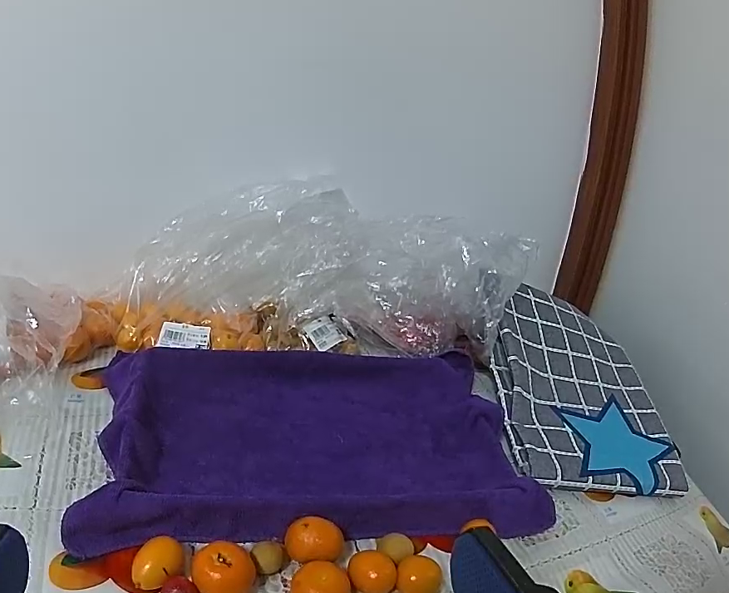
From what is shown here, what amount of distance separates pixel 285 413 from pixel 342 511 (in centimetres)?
15.4

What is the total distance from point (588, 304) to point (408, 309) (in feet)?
1.369

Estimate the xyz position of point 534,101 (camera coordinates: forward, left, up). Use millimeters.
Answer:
(727, -273, 304)

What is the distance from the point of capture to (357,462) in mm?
444

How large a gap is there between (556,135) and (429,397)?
495 mm

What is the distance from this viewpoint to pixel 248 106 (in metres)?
0.586

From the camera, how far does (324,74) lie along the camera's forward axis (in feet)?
1.984

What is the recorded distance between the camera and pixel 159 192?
581 mm

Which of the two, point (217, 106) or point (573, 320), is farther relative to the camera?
point (573, 320)

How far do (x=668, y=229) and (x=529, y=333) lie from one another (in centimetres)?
32.0

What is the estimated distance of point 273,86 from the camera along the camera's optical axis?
587 millimetres

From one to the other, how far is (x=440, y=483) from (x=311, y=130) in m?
0.440

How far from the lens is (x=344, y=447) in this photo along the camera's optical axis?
18.07 inches

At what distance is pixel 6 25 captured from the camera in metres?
0.427

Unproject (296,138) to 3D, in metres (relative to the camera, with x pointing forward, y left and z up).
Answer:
(0.622, 0.077, 0.200)

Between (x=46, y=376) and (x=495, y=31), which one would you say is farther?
(x=495, y=31)

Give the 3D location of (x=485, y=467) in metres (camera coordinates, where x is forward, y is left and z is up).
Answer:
(0.452, -0.118, -0.153)

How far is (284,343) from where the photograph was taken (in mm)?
568

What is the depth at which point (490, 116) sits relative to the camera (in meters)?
0.712

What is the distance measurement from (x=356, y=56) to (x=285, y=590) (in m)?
0.593

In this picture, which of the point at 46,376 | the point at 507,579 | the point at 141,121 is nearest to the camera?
the point at 507,579

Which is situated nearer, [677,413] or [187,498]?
[187,498]

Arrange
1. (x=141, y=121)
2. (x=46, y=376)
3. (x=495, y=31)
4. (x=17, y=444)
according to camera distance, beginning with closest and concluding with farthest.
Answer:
(x=17, y=444) < (x=46, y=376) < (x=141, y=121) < (x=495, y=31)
